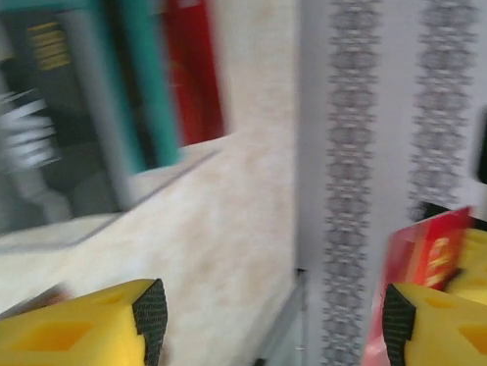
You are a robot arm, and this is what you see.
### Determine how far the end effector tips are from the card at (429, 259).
Approximately 2.1 in

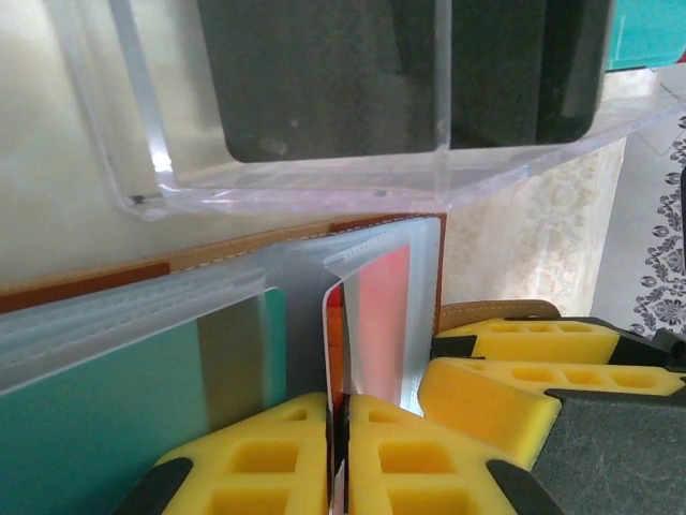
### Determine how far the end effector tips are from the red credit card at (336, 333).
Approximately 0.7 in

